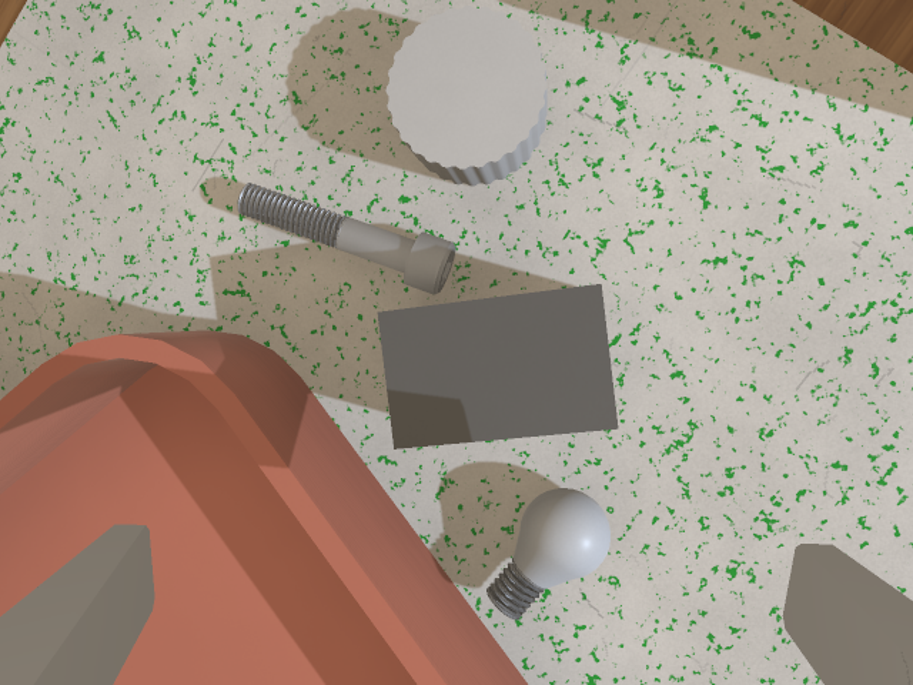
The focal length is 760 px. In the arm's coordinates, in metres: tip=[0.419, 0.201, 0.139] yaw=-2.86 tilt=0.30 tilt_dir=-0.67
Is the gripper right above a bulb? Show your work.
Bulb: pixel (551, 548)
Spot straight below the gripper: (502, 461)
Gap right in the image ~ 0.014 m
Gap up in the image ~ -0.017 m
Image right, in the arm's axes = (cos(yaw), sin(yaw)) = (cos(-2.86), sin(-2.86)) = (-0.961, -0.278)
Image up, in the arm's axes = (-sin(yaw), cos(yaw)) = (0.278, -0.961)
Move = gap right * image right + gap up * image up = 0.014 * (-0.961, -0.278) + (-0.017) * (0.278, -0.961) = (-0.018, 0.012) m
New position = tip + move = (0.419, 0.201) + (-0.018, 0.012) = (0.401, 0.213) m
Distance to move = sqrt((-0.018)**2 + 0.012**2) = 0.022 m
Lined up (within 0.02 m)? 0.022 >= 0.02, so no
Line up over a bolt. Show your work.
Bolt: pixel (354, 237)
Spot straight below the gripper: (502, 461)
Gap right in the image ~ -0.042 m
Gap up in the image ~ 0.062 m
Image right, in the arm's axes = (cos(yaw), sin(yaw)) = (cos(-2.86), sin(-2.86)) = (-0.961, -0.278)
Image up, in the arm's axes = (-sin(yaw), cos(yaw)) = (0.278, -0.961)
Move = gap right * image right + gap up * image up = -0.042 * (-0.961, -0.278) + 0.062 * (0.278, -0.961) = (0.058, -0.048) m
New position = tip + move = (0.419, 0.201) + (0.058, -0.048) = (0.477, 0.153) m
Distance to move = sqrt(0.058**2 + (-0.048)**2) = 0.075 m
Lined up to begin with (within 0.02 m)? 0.075 >= 0.02, so no
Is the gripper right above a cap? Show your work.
Cap: pixel (470, 94)
Spot straight below the gripper: (502, 461)
Gap right in the image ~ -0.011 m
Gap up in the image ~ 0.097 m
Image right, in the arm's axes = (cos(yaw), sin(yaw)) = (cos(-2.86), sin(-2.86)) = (-0.961, -0.278)
Image up, in the arm's axes = (-sin(yaw), cos(yaw)) = (0.278, -0.961)
Move = gap right * image right + gap up * image up = -0.011 * (-0.961, -0.278) + 0.097 * (0.278, -0.961) = (0.038, -0.090) m
New position = tip + move = (0.419, 0.201) + (0.038, -0.090) = (0.457, 0.111) m
Distance to move = sqrt(0.038**2 + (-0.090)**2) = 0.098 m
Lined up (within 0.02 m)? 0.098 >= 0.02, so no
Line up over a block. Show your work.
Block: pixel (498, 368)
Spot straight below the gripper: (502, 461)
Gap right in the image ~ 0.000 m
Gap up in the image ~ 0.029 m
Image right, in the arm's axes = (cos(yaw), sin(yaw)) = (cos(-2.86), sin(-2.86)) = (-0.961, -0.278)
Image up, in the arm's axes = (-sin(yaw), cos(yaw)) = (0.278, -0.961)
Move = gap right * image right + gap up * image up = 0.000 * (-0.961, -0.278) + 0.029 * (0.278, -0.961) = (0.008, -0.028) m
New position = tip + move = (0.419, 0.201) + (0.008, -0.028) = (0.427, 0.173) m
Distance to move = sqrt(0.008**2 + (-0.028)**2) = 0.029 m
Lined up to begin with (within 0.02 m)? 0.029 >= 0.02, so no
